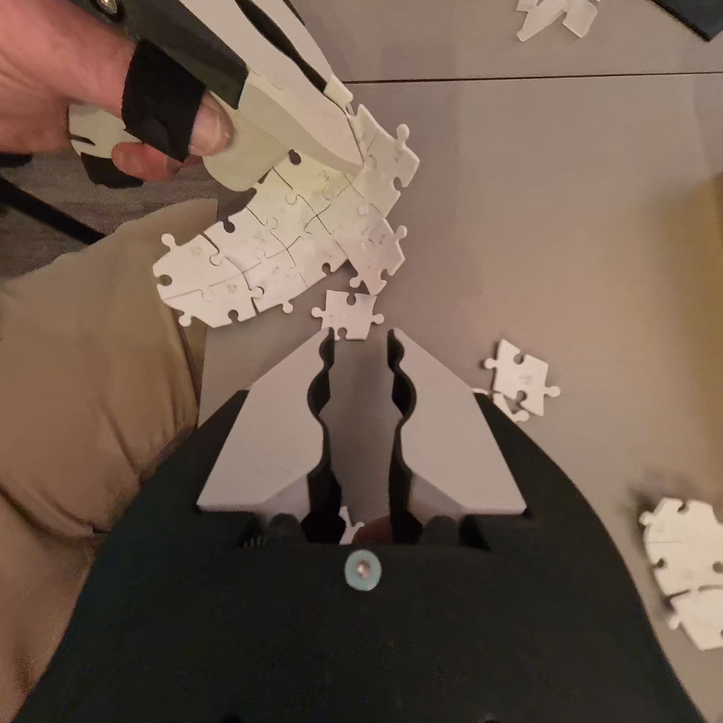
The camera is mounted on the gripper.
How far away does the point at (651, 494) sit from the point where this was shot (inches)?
6.0 in
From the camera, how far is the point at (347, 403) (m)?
0.167 m
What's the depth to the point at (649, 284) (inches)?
6.3 in
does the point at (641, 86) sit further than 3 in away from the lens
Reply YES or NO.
YES
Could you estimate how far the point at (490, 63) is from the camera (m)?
0.190 m
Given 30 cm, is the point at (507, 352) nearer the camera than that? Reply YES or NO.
YES
